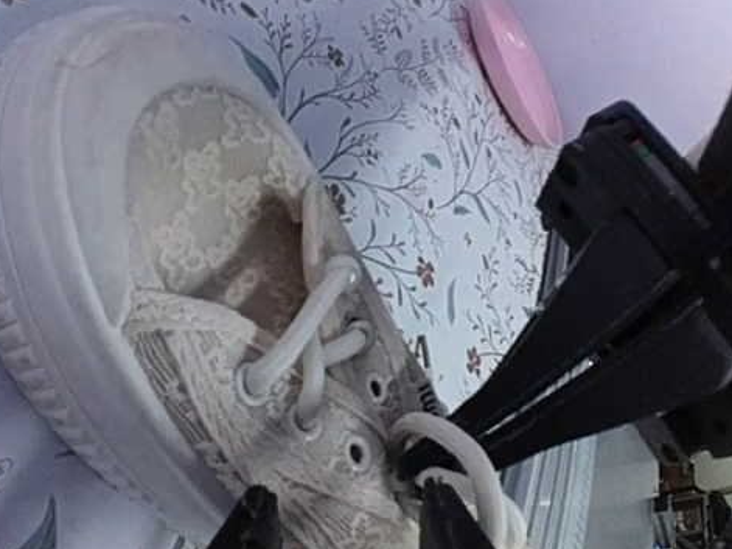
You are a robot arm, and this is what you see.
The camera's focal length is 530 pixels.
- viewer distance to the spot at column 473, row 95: 43.2 centimetres.
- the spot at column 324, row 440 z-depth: 11.1 centimetres.
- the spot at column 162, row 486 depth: 9.5 centimetres.
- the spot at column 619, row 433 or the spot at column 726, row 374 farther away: The spot at column 619, row 433.
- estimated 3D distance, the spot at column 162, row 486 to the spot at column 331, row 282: 5.8 centimetres.
